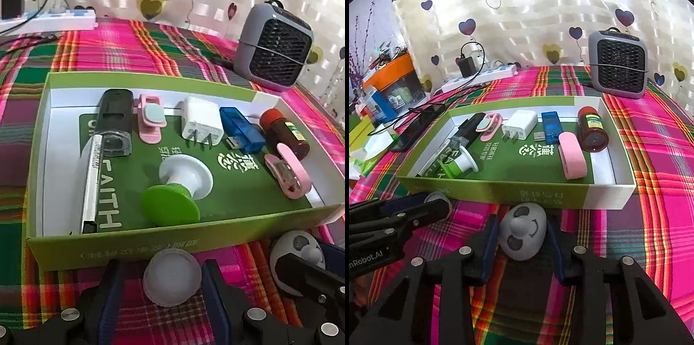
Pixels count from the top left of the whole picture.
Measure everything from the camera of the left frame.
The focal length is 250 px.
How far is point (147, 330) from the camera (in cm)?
11.1
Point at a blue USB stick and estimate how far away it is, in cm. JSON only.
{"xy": [240, 125], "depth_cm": 20.9}
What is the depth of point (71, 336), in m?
0.07
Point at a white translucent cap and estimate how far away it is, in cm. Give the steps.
Location: (172, 283)
Endpoints: (149, 299), (193, 256)
Apparent size = √((193 - 149)² + (299 - 256)²) = 62 px
Physical size ≈ 3.0 cm
Distance from the camera = focal length · physical size / apparent size = 250 · 3.0 / 62 = 12.1 cm
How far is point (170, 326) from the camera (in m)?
0.11
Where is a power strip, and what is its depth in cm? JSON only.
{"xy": [27, 26], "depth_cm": 29.1}
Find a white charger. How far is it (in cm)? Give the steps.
Location: (200, 121)
Endpoints: (181, 116), (222, 125)
Apparent size = √((222 - 181)² + (125 - 116)²) = 42 px
Physical size ≈ 3.4 cm
Distance from the camera = focal length · physical size / apparent size = 250 · 3.4 / 42 = 20.2 cm
